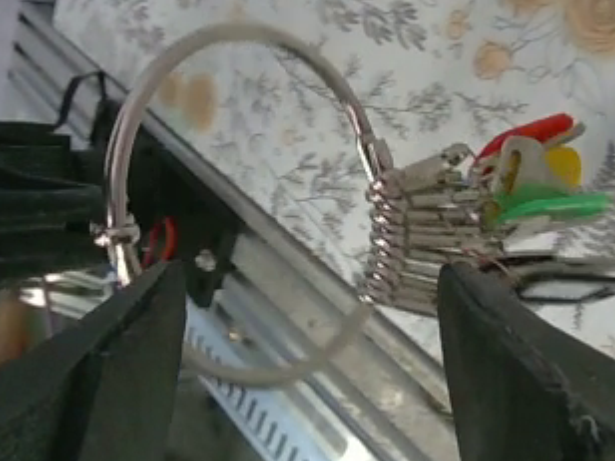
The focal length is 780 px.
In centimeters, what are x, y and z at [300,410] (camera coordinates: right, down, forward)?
(-0.4, 10.4, 46.2)

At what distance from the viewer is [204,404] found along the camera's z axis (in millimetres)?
539

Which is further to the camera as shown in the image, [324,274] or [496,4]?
[324,274]

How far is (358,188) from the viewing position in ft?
1.372

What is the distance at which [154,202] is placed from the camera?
0.540m

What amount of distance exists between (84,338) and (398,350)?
0.312 meters

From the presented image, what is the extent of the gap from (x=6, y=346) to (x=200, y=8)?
0.452m

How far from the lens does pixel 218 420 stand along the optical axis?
528mm

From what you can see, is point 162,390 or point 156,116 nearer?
point 162,390

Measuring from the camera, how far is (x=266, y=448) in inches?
19.26

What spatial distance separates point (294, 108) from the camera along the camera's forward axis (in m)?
0.453

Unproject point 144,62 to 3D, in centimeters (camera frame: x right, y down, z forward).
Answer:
(-12.1, -12.5, 57.8)

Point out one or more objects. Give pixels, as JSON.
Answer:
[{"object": "keys", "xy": [470, 218]}]

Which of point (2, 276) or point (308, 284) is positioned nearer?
point (2, 276)

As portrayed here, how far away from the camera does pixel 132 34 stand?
1.933 ft

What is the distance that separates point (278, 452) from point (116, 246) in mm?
337

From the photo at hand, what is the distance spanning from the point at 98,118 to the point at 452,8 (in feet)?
1.105

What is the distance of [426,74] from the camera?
37.9 centimetres
